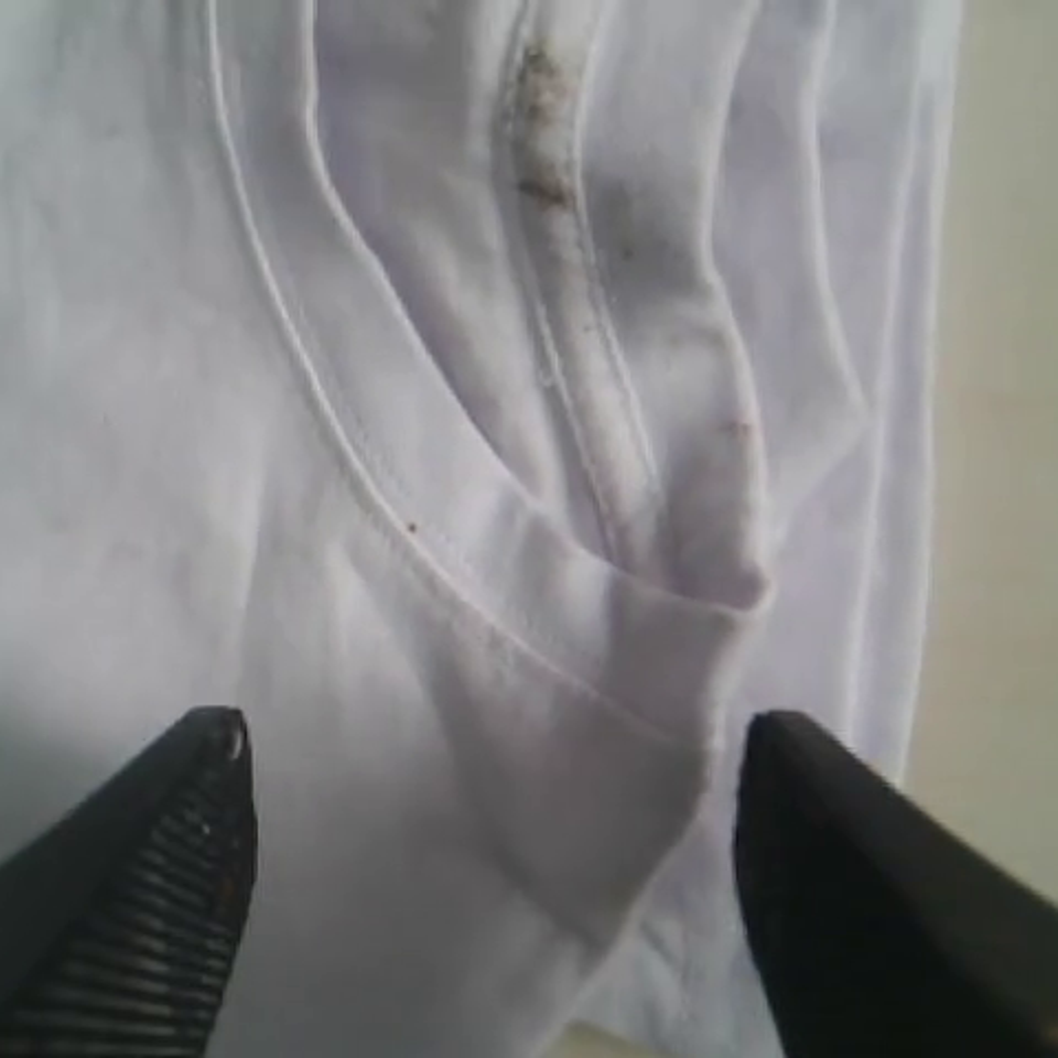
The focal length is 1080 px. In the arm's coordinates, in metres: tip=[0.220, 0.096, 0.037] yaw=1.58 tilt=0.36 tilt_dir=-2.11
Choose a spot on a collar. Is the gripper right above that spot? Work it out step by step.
Collar: at (457, 583)
Spot straight below the gripper: (568, 664)
Offset right in the picture ~ -0.017 m
Offset up in the picture ~ 0.011 m
Picture right, in the arm's axes = (cos(yaw), sin(yaw)) = (cos(1.58), sin(1.58)) = (-0.009, 1.000)
Picture up, in the arm's axes = (-sin(yaw), cos(yaw)) = (-1.000, -0.009)
Move = offset right * picture right + offset up * picture up = -0.017 * (-0.009, 1.000) + 0.011 * (-1.000, -0.009) = (-0.011, -0.017) m
Goal = tip + move = (0.220, 0.096) + (-0.011, -0.017) = (0.209, 0.079) m
Length of the move = sqrt((-0.011)**2 + (-0.017)**2) = 0.02025 m
Lined up (within 0.02 m)? 0.02025 >= 0.02, so no
